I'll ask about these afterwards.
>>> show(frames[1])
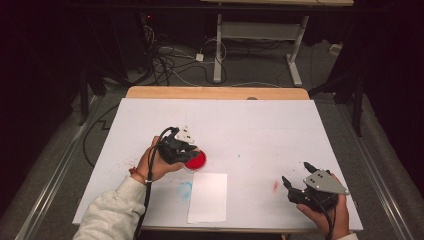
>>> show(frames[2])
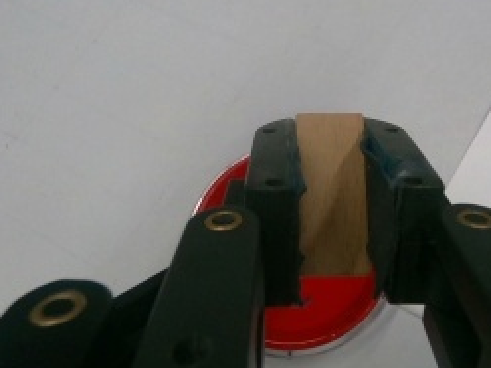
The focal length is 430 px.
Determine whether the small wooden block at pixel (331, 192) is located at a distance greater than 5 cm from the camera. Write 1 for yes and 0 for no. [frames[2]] 1
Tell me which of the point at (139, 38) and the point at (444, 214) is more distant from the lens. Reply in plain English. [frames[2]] Out of the point at (139, 38) and the point at (444, 214), the one further from the camera is the point at (139, 38).
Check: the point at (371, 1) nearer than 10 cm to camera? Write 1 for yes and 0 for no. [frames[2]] 0
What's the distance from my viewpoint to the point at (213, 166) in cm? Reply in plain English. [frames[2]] The distance between the camera and the point at (213, 166) comes out to 18.8 cm.
